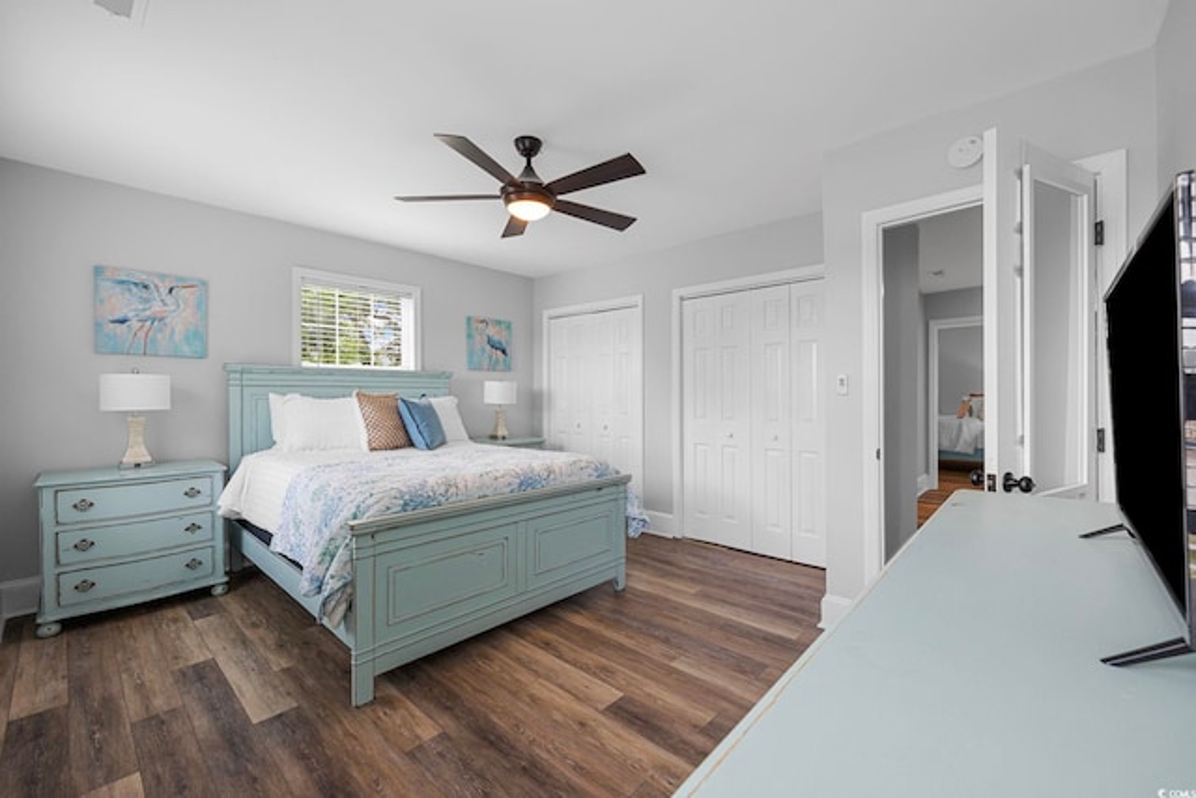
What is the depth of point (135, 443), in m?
3.000
